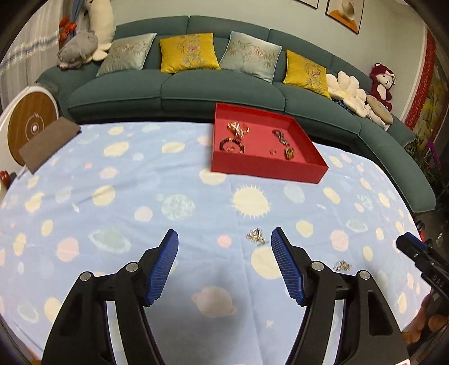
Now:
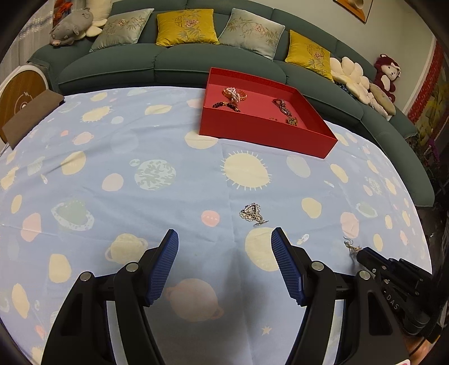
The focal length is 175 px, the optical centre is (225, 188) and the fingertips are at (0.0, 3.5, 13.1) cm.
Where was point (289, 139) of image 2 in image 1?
[286, 171]
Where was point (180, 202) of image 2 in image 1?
[200, 229]
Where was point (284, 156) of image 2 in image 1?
[282, 186]
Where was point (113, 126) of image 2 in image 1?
[135, 162]
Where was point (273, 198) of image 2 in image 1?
[273, 223]
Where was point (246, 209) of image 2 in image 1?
[251, 232]
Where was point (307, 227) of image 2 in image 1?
[301, 243]
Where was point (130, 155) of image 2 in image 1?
[155, 191]
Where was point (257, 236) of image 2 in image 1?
[260, 253]
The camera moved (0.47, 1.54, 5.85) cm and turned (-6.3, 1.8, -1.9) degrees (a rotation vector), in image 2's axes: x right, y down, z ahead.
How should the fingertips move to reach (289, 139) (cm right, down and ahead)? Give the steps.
Same point in image 1: (286, 171)
Lens distortion: too large to triangulate
Estimated depth ≈ 26.1 cm
Right of the camera ≈ 10.3 cm
Down from the camera ≈ -8.1 cm
From the fingertips = (right, down, depth) - fingertips = (10.3, -8.1, 26.1) - (0.0, 3.5, 13.1) = (10.3, -11.6, 13.0) cm
If I closed now, would that point be between the fingertips? no
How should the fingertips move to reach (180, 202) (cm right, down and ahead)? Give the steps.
Same point in image 1: (200, 229)
Lens distortion: small
Without the rotation = (200, 229) rotated by (6.3, -1.8, 1.9) degrees = (194, 208)
Shift in x = 194 - 180 = 14 px
Pixels from centre = 194 - 225 = -31 px
Depth = (focal length · move right - pixels from centre · move ahead) / shift = (175 · 0.47 - (-31) · 5.85) / 14 = (82.25 - (-181.35)) / 14 = 263.6 / 14 = 18.8 cm
Right of the camera = (x - centre x) · depth / focal length = (180 - 225) · 18.8 / 175 = -4.8 cm
Down from the camera = (y - centre y) · depth / focal length = (202 - 188) · 18.8 / 175 = 1.5 cm
From the fingertips = (right, down, depth) - fingertips = (-4.8, 1.5, 18.8) - (0.0, 3.5, 13.1) = (-4.8, -2.0, 5.7) cm
If I closed now, would that point be between the fingertips? no
